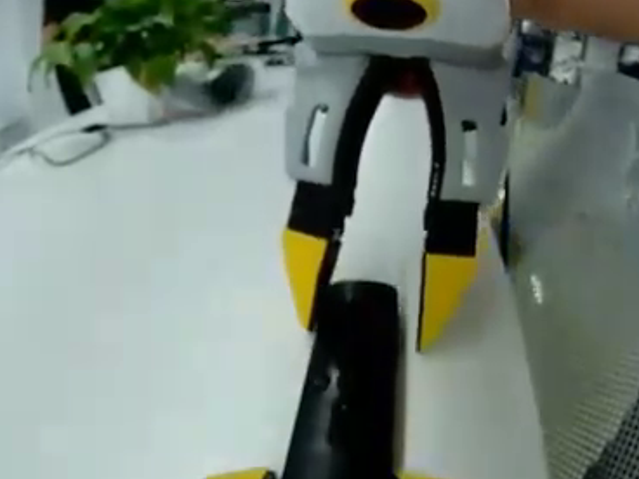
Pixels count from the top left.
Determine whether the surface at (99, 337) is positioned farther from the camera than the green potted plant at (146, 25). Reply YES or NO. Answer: NO
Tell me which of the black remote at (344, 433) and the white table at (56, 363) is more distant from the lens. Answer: the white table
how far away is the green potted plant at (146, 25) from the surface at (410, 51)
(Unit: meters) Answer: 0.568 metres
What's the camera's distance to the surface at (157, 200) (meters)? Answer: 0.330 metres
